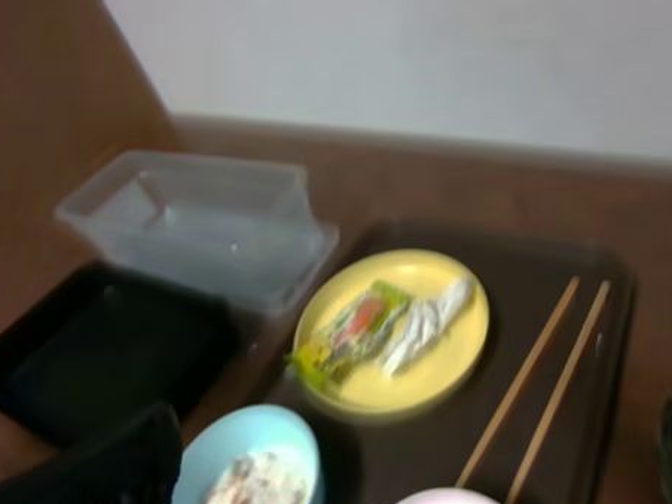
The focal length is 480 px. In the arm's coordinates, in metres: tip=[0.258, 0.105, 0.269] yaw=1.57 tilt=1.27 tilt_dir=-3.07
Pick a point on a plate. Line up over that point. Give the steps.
Plate: at (372, 394)
Spot straight below the gripper: below the image
Error right in the image ≈ -0.094 m
Error up in the image ≈ 0.189 m
Image right, in the arm's axes = (cos(yaw), sin(yaw)) = (cos(1.57), sin(1.57)) = (0.001, 1.000)
Image up, in the arm's axes = (-sin(yaw), cos(yaw)) = (-1.000, 0.001)
Move = error right × image right + error up × image up = -0.094 × (0.001, 1.000) + 0.189 × (-1.000, 0.001) = (-0.189, -0.094) m
New position = tip + move = (0.258, 0.105) + (-0.189, -0.094) = (0.069, 0.011) m
Distance to move = √((-0.189)² + (-0.094)²) = 0.211 m
Already lined up (within 0.02 m)? 0.211 ≥ 0.02, so no
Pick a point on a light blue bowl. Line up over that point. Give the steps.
Light blue bowl: at (259, 428)
Spot straight below the gripper: below the image
Error right in the image ≈ -0.185 m
Error up in the image ≈ 0.159 m
Image right, in the arm's axes = (cos(yaw), sin(yaw)) = (cos(1.57), sin(1.57)) = (0.001, 1.000)
Image up, in the arm's axes = (-sin(yaw), cos(yaw)) = (-1.000, 0.001)
Move = error right × image right + error up × image up = -0.185 × (0.001, 1.000) + 0.159 × (-1.000, 0.001) = (-0.159, -0.185) m
New position = tip + move = (0.258, 0.105) + (-0.159, -0.185) = (0.099, -0.080) m
Distance to move = √((-0.159)² + (-0.185)²) = 0.244 m
Already lined up (within 0.02 m)? 0.244 ≥ 0.02, so no
